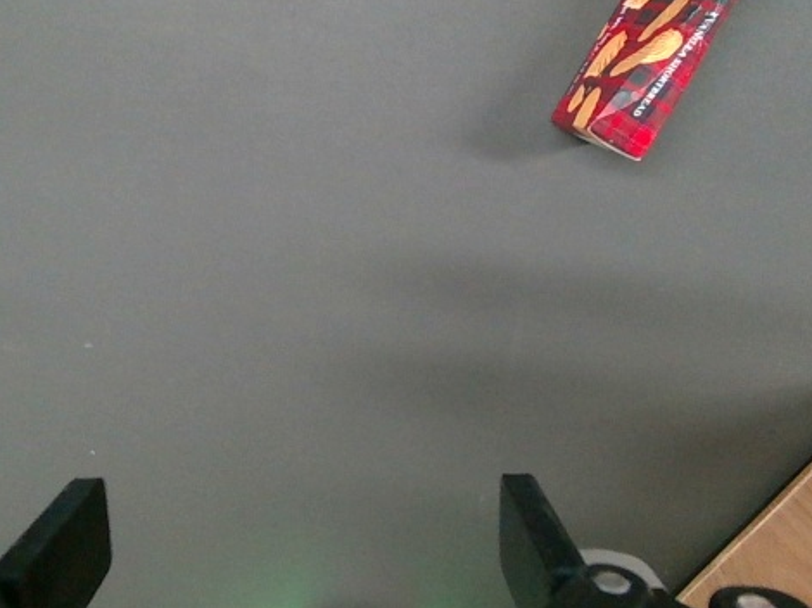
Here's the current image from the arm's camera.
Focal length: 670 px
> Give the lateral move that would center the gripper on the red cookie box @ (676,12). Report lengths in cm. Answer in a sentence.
In the left-right direction, the red cookie box @ (676,12) is displaced from the claw by 21.7 cm to the right.
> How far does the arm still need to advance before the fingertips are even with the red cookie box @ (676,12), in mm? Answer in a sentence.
To be level with the red cookie box @ (676,12), the gripper must still advance 279 mm.
